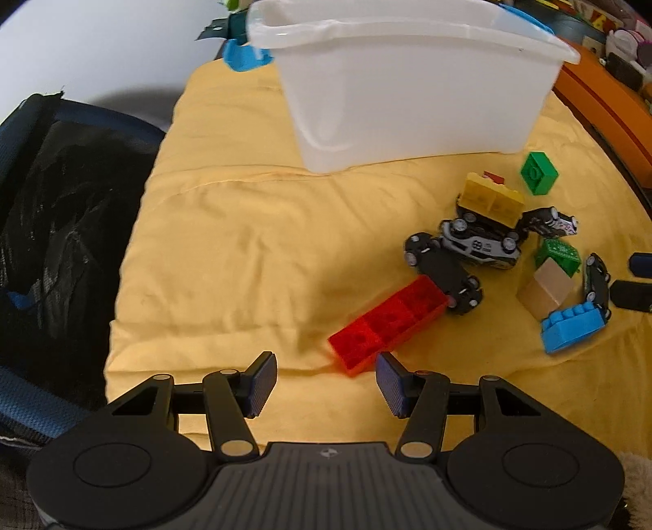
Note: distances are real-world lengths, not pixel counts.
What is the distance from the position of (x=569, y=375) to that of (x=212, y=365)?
0.257m

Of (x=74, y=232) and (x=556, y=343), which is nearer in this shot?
(x=556, y=343)

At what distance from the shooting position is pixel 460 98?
0.192 meters

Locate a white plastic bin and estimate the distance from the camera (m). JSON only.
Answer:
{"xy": [408, 90], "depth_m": 0.183}

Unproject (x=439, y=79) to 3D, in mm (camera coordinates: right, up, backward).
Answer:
(84, 154, -173)

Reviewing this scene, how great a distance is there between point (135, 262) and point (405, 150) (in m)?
0.263

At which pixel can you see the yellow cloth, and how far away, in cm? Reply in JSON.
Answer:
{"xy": [253, 253], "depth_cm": 22.9}

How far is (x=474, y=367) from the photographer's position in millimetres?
176

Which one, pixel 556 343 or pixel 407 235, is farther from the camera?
pixel 407 235

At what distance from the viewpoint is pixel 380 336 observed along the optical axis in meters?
0.176

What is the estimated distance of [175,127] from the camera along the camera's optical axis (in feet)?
1.075

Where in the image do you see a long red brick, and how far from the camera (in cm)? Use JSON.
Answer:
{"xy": [387, 322], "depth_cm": 17.9}

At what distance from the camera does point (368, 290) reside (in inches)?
8.21

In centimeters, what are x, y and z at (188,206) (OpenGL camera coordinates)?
(-12.8, 7.8, -25.5)

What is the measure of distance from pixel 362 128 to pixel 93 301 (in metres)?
0.477

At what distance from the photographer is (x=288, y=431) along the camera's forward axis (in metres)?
0.170

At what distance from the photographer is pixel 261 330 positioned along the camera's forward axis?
0.201 metres

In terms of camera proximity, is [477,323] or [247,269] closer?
[477,323]

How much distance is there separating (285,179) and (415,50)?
0.513ft

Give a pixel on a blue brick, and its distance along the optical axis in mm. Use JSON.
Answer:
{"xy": [571, 328], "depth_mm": 153}

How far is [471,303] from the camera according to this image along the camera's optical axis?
0.596 ft
